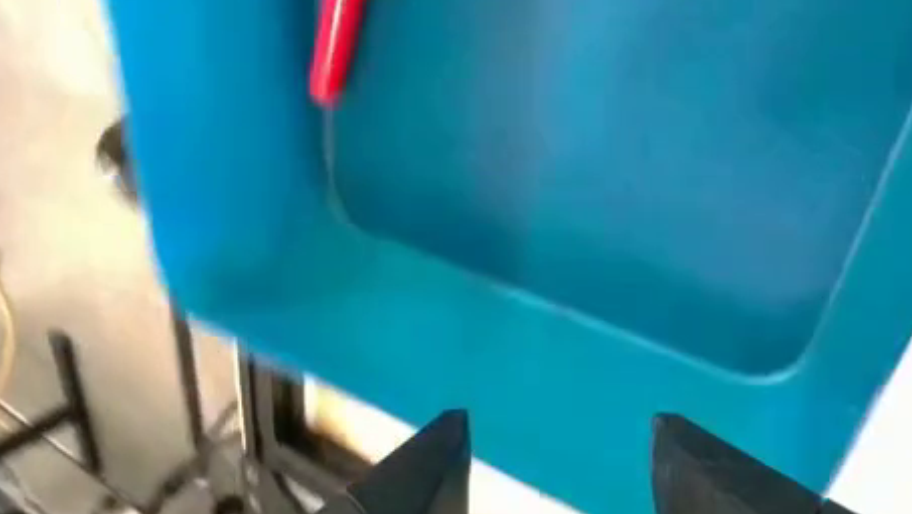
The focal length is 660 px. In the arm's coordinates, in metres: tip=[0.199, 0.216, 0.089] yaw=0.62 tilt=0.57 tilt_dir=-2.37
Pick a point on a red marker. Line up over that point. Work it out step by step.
Red marker: at (337, 31)
Spot straight below the gripper: (724, 290)
Gap right in the picture ≈ -0.120 m
Gap up in the picture ≈ 0.065 m
Picture right, in the arm's axes = (cos(yaw), sin(yaw)) = (cos(0.62), sin(0.62)) = (0.814, 0.581)
Picture up, in the arm's axes = (-sin(yaw), cos(yaw)) = (-0.581, 0.814)
Move = gap right × picture right + gap up × picture up = -0.120 × (0.814, 0.581) + 0.065 × (-0.581, 0.814) = (-0.135, -0.017) m
Target = tip + move = (0.199, 0.216) + (-0.135, -0.017) = (0.064, 0.199) m
Length of the move = √((-0.135)² + (-0.017)²) = 0.136 m
Already lined up (within 0.02 m)? 0.136 ≥ 0.02, so no
